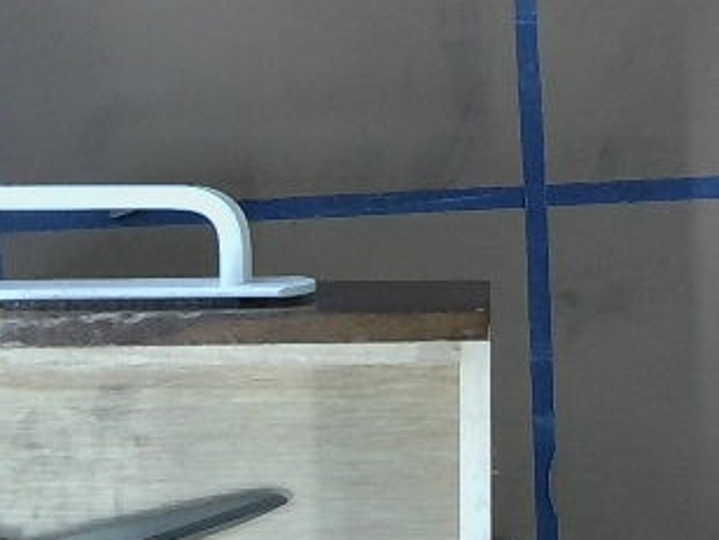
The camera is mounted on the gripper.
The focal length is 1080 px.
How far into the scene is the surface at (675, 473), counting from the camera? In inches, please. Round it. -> Around 19 inches.
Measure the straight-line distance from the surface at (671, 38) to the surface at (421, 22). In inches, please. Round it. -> The distance is about 4 inches.
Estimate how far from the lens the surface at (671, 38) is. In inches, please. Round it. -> Around 18 inches.
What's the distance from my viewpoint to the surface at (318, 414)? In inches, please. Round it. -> The surface at (318, 414) sits about 15 inches away.
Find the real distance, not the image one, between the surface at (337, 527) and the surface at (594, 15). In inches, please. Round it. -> Estimated: 9 inches.
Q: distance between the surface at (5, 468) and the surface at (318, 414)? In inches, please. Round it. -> Around 4 inches, point to point.
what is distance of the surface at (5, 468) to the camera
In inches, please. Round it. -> That's 16 inches.
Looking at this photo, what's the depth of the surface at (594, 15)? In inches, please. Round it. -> Close to 18 inches.
